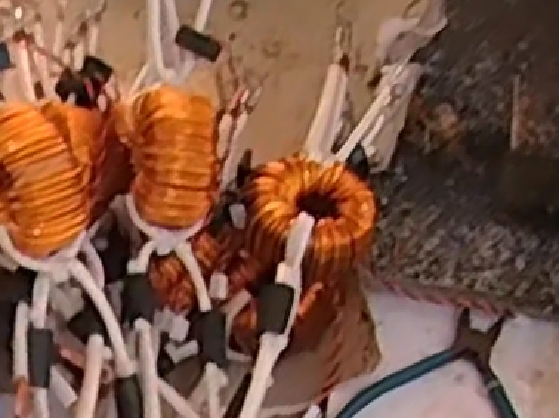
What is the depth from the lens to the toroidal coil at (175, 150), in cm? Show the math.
Opposite edges: (168, 84), (168, 233)
Real span parallel to the image plane ≈ 9.1 cm
Apparent span = 233 - 84 = 149 px
Focal length ≈ 1070 px
Depth = focal length · real span / apparent span = 1070 · 9.1 / 149 = 65.3 cm
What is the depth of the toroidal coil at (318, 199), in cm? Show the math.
Opposite edges: (246, 218), (377, 218)
Real span parallel to the image plane ≈ 8.2 cm
Apparent span = 377 - 246 = 131 px
Depth = focal length · real span / apparent span = 1070 · 8.2 / 131 = 67.0 cm
